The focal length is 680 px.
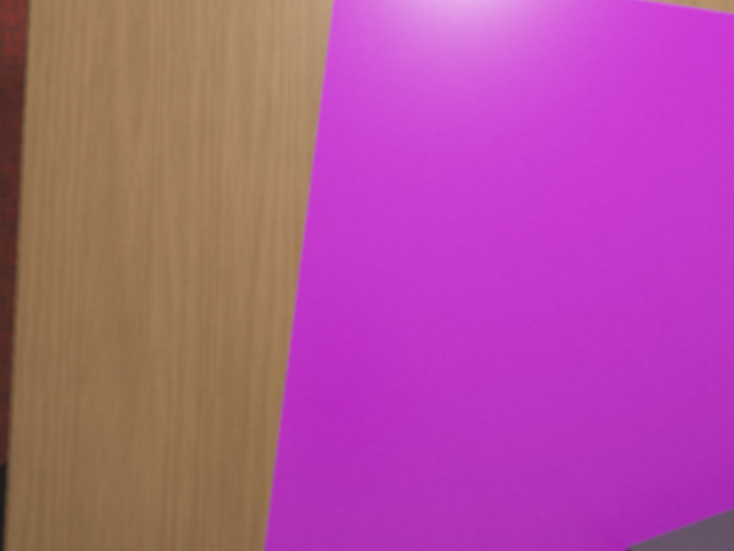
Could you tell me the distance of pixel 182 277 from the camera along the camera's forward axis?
0.228 metres

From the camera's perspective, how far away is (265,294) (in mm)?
229

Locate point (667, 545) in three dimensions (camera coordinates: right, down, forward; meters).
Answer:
(0.098, 0.088, 0.220)

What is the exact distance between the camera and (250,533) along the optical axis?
223 millimetres

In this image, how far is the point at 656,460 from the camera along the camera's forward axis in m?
0.230

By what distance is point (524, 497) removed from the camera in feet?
0.747

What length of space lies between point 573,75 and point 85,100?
16.7cm

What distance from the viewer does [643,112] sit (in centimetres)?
23.9

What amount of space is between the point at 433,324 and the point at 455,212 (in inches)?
1.54

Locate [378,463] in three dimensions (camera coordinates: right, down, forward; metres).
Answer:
(0.004, 0.062, 0.226)

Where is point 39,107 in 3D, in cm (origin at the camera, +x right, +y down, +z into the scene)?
(-10.8, -5.5, 23.0)

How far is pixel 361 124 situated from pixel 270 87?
33 mm

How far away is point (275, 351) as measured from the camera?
228 millimetres

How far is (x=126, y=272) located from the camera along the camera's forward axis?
0.228 metres

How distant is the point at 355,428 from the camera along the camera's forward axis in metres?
0.227
